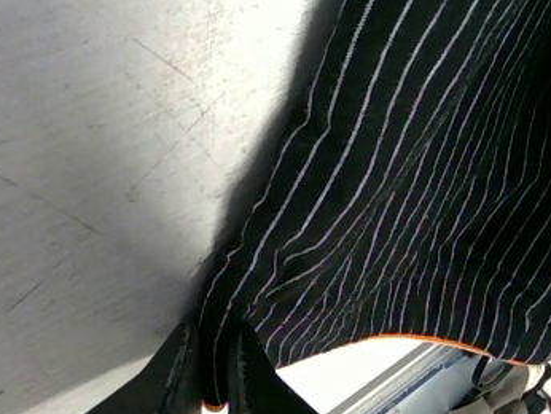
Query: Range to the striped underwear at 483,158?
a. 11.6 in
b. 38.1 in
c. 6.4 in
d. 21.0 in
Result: c
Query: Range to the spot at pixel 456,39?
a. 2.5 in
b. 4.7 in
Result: b
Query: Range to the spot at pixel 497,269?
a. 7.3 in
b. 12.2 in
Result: a
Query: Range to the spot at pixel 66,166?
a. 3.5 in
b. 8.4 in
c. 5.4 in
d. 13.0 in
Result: a
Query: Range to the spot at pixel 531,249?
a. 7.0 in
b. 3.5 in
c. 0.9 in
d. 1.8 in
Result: a
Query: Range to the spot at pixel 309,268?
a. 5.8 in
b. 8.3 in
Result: a
